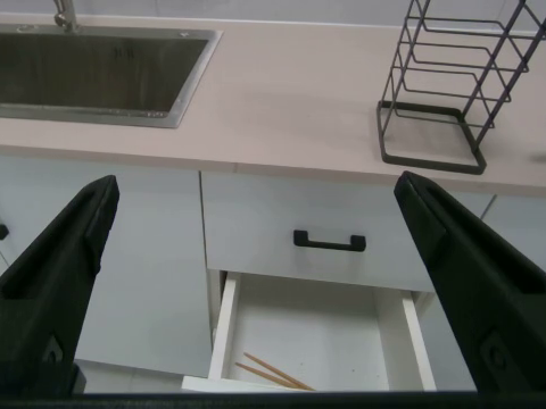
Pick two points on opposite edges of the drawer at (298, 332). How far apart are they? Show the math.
True span ≈ 31.8 cm
Edge pixels: (216, 332), (420, 332)
Span in pixels = 420 - 216 = 204 px
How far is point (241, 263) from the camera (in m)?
0.59
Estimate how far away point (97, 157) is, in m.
0.46
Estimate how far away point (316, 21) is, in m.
0.87
